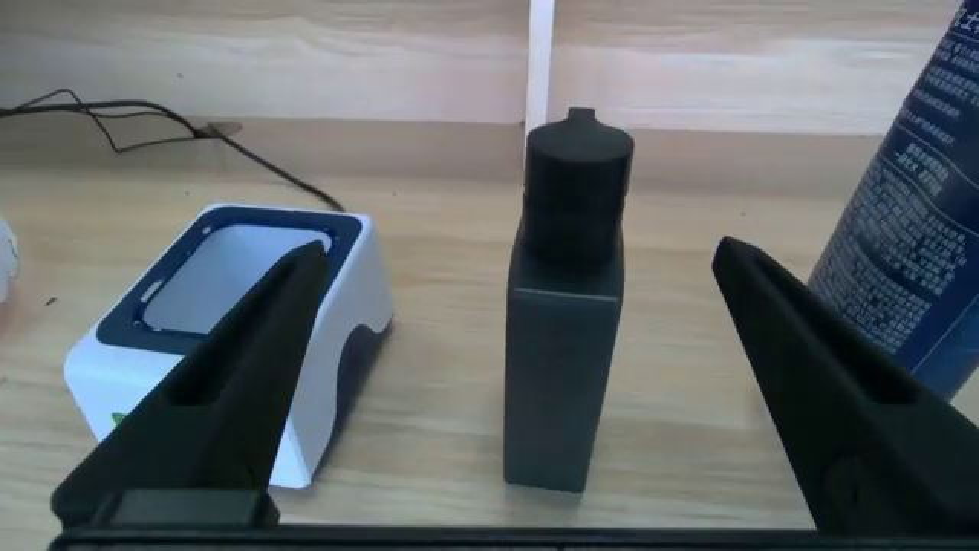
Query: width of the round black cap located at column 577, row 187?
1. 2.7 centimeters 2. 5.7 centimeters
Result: 1
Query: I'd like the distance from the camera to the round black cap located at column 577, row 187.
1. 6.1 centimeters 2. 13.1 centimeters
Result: 2
